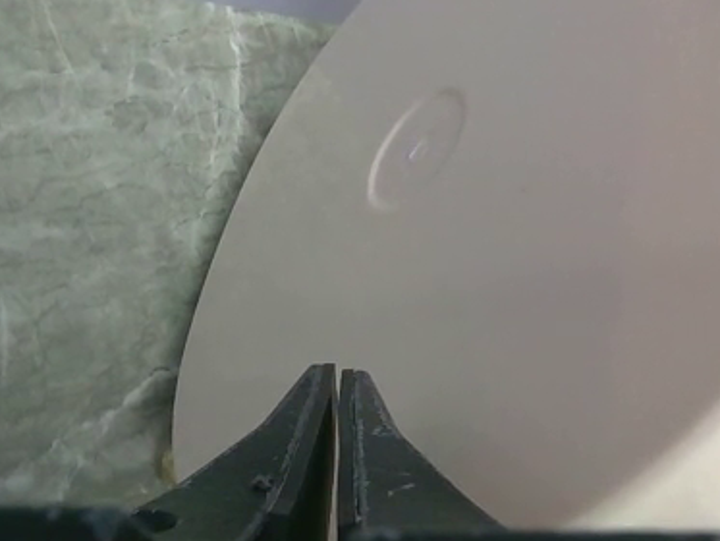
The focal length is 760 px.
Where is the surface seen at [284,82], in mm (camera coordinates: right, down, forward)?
(-35, -87, 352)

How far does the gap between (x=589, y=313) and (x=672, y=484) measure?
1.38 inches

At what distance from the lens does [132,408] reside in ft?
0.901

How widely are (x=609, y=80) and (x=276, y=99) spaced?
0.699 feet

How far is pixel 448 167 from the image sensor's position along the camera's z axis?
195 mm

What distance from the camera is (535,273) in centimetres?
15.2

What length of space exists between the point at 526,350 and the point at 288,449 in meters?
0.062

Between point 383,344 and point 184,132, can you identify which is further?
point 184,132

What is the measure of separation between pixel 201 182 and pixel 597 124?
19.4 cm

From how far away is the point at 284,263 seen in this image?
9.97 inches

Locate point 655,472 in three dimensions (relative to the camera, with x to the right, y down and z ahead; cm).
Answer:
(4.4, 3.0, 11.1)

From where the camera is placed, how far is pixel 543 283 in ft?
0.487

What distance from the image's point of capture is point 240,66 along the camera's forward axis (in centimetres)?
33.7

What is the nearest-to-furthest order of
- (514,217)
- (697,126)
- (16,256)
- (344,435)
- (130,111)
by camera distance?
(344,435), (697,126), (514,217), (16,256), (130,111)

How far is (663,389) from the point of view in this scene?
0.381ft

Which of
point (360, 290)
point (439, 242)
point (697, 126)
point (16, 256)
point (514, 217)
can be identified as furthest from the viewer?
point (16, 256)

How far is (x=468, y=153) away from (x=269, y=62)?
0.184 metres

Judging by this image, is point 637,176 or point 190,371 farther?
point 190,371

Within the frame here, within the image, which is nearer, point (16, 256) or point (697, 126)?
point (697, 126)

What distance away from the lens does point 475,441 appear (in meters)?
0.144

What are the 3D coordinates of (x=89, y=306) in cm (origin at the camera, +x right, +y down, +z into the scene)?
(-9.7, 1.3, 27.3)

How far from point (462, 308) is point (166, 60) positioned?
0.203 meters

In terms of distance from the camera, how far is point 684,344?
4.60 inches
